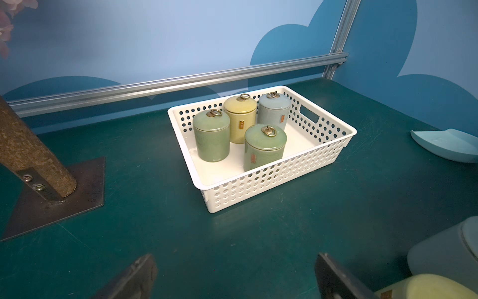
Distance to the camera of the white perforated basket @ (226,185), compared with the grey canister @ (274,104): closer.
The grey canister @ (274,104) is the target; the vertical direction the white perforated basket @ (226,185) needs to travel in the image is up.
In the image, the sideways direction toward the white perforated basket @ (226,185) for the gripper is left.
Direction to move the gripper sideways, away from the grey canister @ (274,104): left.
